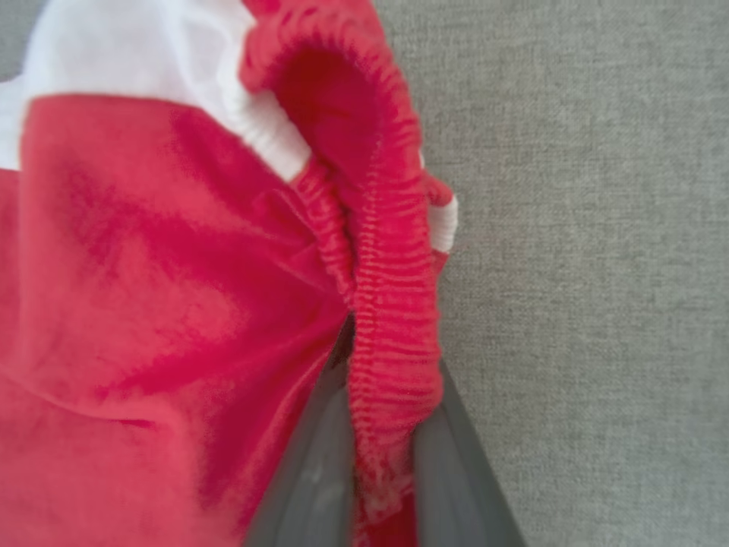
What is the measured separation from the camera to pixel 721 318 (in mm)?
82

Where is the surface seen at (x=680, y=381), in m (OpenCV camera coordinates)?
(0.079, 0.027, 0.085)

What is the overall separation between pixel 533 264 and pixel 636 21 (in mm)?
66

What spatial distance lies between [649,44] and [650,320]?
69 mm

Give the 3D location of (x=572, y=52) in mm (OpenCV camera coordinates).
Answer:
(52, -56, 88)

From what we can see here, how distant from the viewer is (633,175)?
85mm

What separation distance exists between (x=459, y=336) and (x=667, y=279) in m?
0.053

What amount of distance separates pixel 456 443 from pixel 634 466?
6.5 cm

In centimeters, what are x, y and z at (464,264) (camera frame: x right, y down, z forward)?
(2.6, -0.2, 9.6)

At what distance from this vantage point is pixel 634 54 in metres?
0.085

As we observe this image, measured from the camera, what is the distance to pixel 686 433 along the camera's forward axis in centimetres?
8.6

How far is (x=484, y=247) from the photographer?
0.310ft

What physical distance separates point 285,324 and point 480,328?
0.167 ft

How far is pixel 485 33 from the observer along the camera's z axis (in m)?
0.093

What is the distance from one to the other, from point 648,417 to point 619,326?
0.025m

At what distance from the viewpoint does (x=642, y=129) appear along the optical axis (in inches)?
3.33

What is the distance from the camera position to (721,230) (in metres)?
0.081

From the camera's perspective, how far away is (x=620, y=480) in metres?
0.090
